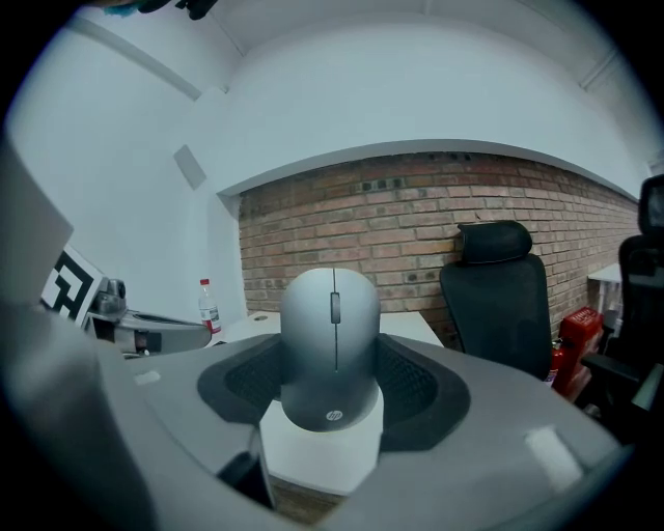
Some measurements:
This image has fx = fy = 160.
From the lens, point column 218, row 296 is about 67.6 cm away.
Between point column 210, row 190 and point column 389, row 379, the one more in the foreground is point column 389, row 379.
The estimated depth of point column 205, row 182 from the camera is 64.4 cm.
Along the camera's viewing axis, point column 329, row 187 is 68.5 cm out.
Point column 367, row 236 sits 64.7 cm from the camera.
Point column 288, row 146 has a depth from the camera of 57.0 cm.
